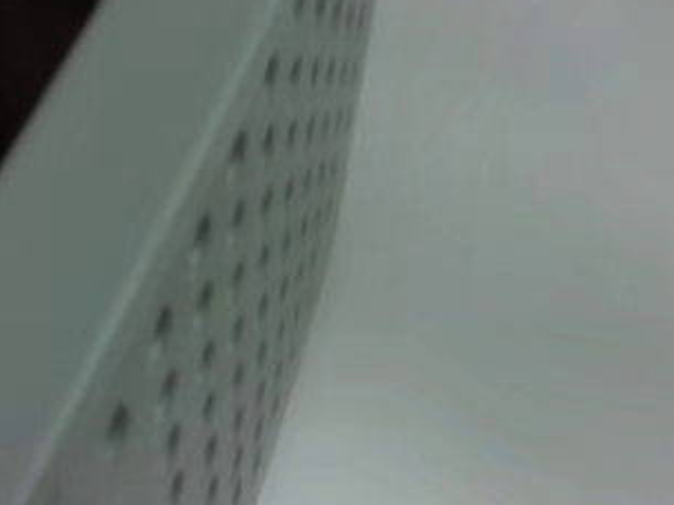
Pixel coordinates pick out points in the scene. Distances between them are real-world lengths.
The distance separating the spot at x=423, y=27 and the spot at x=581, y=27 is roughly 34 mm.
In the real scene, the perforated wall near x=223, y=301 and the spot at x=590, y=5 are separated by 187 mm, point to point.
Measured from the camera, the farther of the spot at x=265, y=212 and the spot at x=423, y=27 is the spot at x=423, y=27.
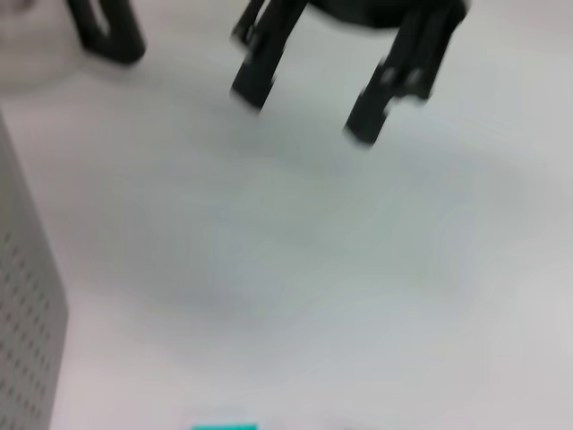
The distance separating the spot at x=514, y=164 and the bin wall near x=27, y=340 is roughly 317 mm.
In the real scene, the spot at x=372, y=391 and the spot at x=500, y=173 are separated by 179 mm, point to point.
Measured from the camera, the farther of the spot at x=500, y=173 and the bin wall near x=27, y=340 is the spot at x=500, y=173.
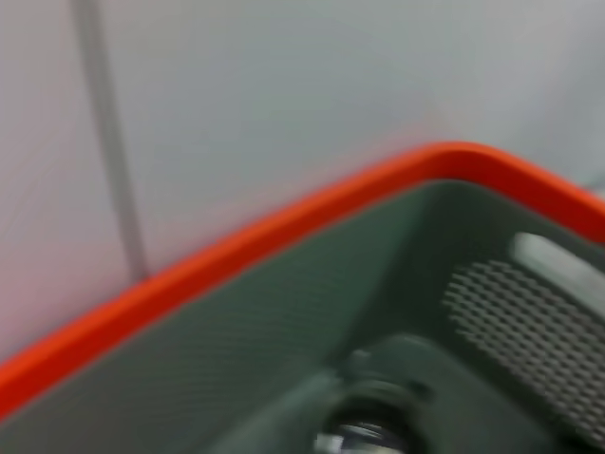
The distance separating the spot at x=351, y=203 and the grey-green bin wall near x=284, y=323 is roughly 95 mm.
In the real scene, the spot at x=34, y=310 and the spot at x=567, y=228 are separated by 292 mm, point to point.
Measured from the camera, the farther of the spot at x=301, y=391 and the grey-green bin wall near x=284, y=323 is the spot at x=301, y=391.
